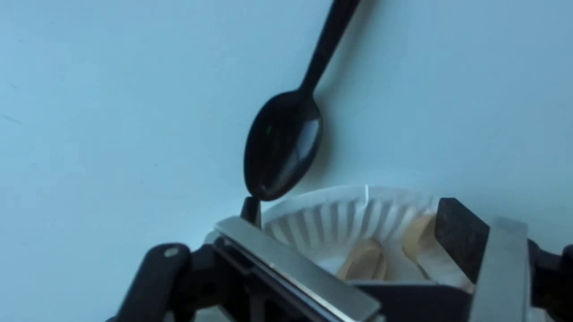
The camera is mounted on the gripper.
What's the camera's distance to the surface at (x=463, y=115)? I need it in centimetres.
I'd say 17.7cm.

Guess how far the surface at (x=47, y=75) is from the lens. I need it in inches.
I'd say 6.5in.

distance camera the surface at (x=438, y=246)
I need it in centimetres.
Somewhere near 17.9cm.

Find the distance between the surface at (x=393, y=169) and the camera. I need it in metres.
Somewhere near 0.180m.

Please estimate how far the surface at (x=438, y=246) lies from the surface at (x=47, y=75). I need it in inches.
Roughly 8.8in.

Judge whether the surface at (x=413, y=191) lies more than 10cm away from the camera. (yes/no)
yes

